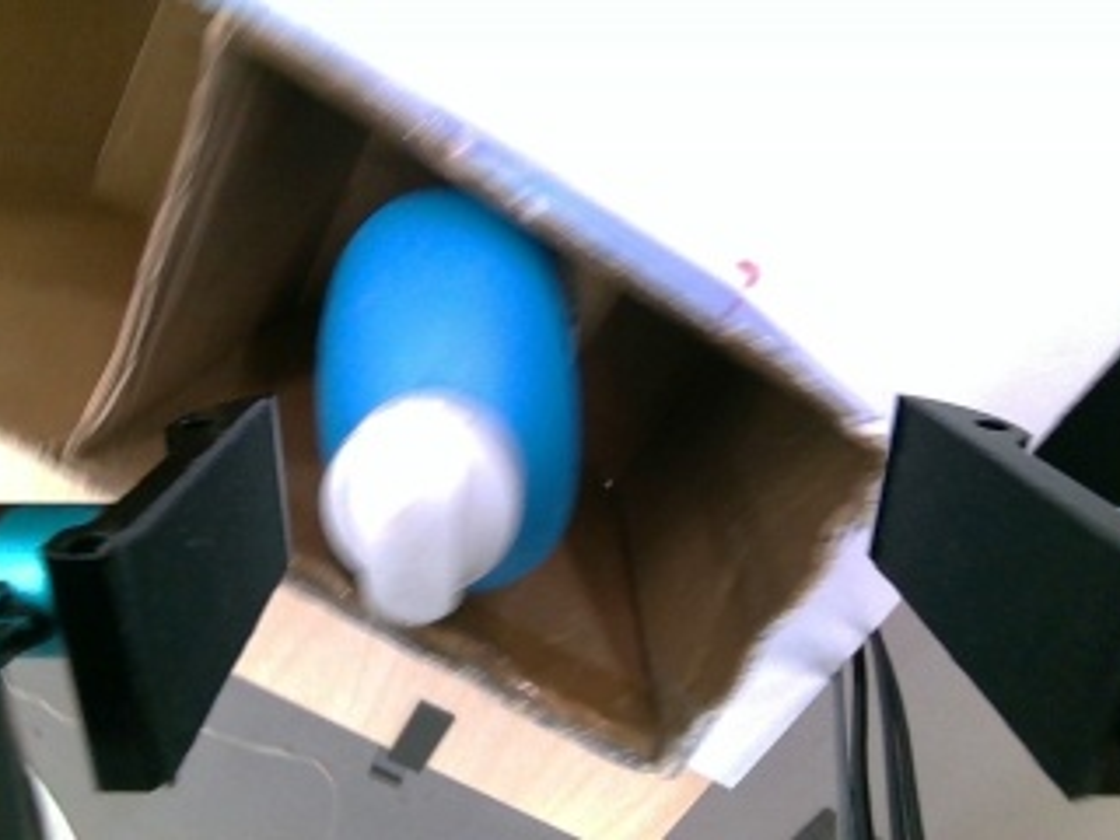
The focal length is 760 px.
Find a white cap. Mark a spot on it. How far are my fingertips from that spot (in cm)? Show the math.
Where the fingertips would meet: pixel (579, 470), depth ≈ 11.4 cm
White cap: pixel (411, 509), depth ≈ 11.7 cm
Forward = object depth − fingertip depth = 11.7 − 11.4 = 0.3 cm
Right of the fingertips ≈ -2.6 cm
Down from the fingertips ≈ 0.6 cm
Distance = √(forward² + right² + down²) = √(0.3² + (-2.6)² + 0.6²) = 2.7 cm
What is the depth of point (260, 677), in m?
0.412
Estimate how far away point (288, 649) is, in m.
0.403
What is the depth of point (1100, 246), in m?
0.288
